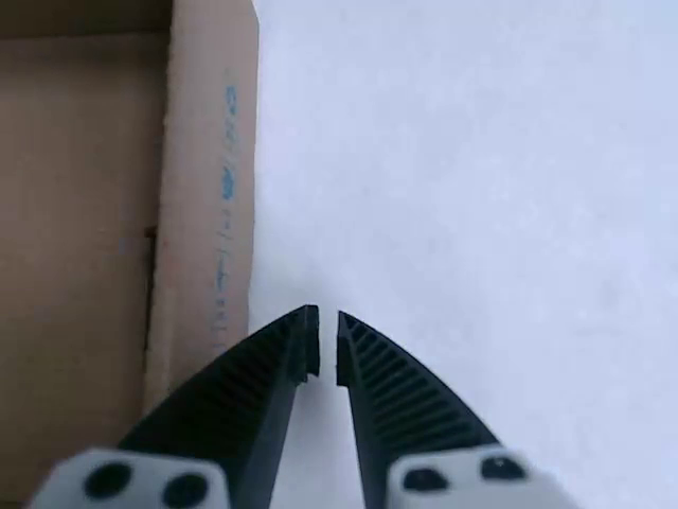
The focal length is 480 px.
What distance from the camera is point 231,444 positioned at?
83mm

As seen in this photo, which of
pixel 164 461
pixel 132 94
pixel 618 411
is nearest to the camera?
pixel 164 461

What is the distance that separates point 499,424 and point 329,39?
0.13 metres

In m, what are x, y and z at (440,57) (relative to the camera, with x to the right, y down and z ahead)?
(0.029, -0.062, 0.150)

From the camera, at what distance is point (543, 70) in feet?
0.48

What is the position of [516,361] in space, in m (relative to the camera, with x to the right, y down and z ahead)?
(0.048, 0.031, 0.138)

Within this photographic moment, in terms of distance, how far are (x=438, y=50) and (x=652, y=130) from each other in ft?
0.22

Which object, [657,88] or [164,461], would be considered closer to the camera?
[164,461]

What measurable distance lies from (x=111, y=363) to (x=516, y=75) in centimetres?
15.2

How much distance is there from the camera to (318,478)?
14.0 centimetres

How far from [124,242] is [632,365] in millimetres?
156

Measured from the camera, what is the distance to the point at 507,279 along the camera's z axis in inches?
5.53

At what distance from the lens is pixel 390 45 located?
0.500ft

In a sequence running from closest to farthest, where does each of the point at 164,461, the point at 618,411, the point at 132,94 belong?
1. the point at 164,461
2. the point at 618,411
3. the point at 132,94

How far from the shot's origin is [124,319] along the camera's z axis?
149 millimetres

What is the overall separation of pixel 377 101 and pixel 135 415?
12.1cm

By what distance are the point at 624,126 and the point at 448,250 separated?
0.207 ft

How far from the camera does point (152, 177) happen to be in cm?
15.3

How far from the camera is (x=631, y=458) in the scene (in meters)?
0.13

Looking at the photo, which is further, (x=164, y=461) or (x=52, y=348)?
(x=52, y=348)

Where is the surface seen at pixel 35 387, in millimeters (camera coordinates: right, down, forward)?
(-97, 41, 148)

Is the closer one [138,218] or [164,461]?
[164,461]

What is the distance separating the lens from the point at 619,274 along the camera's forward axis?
0.14 meters
